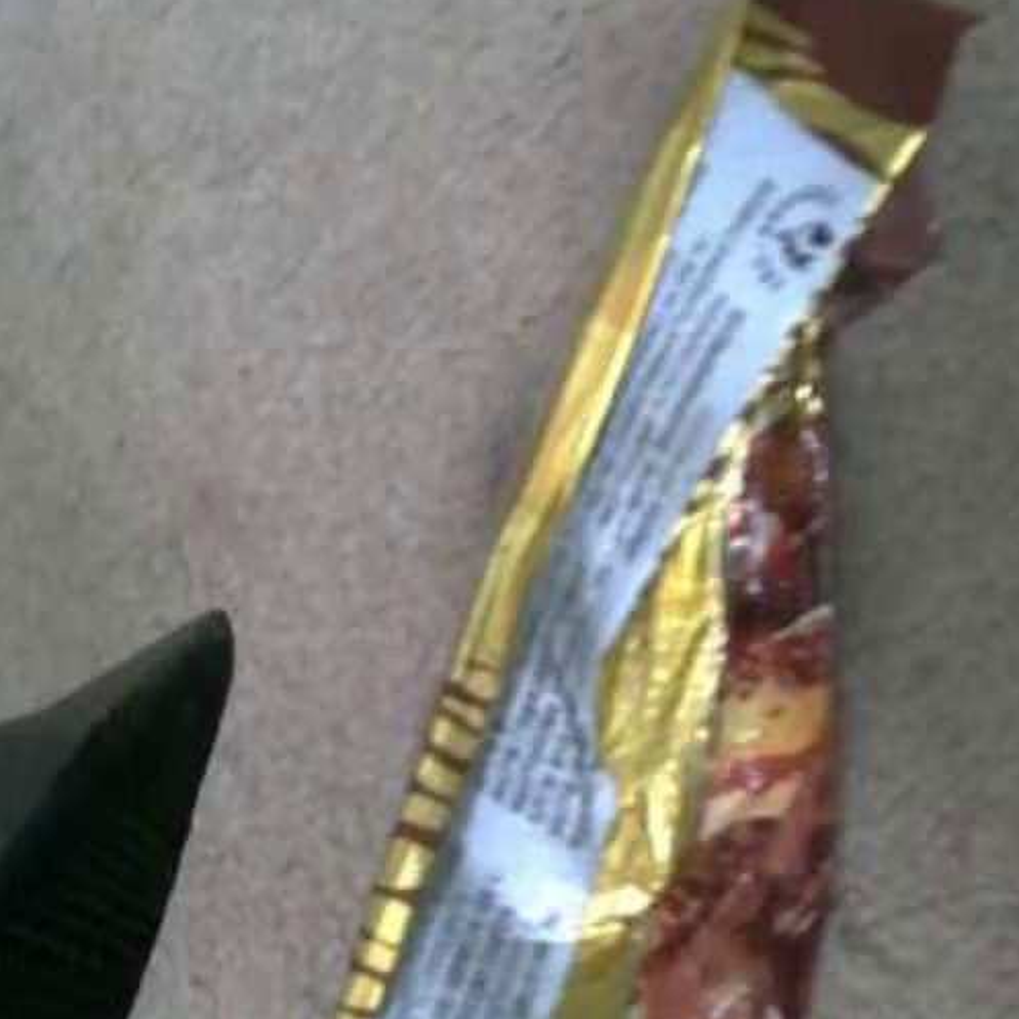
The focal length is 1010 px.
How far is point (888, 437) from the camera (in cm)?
17.5
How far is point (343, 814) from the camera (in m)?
0.20
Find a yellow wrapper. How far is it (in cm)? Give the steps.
Location: (624, 749)
Edge pixels: (481, 579), (838, 694)
Apparent span = √((838 - 481)² + (694 - 579)²) = 375 px
True span ≈ 6.2 cm
Depth = focal length · true span / apparent span = 1010 · 6.2 / 375 = 16.7 cm
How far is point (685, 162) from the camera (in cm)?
16.2
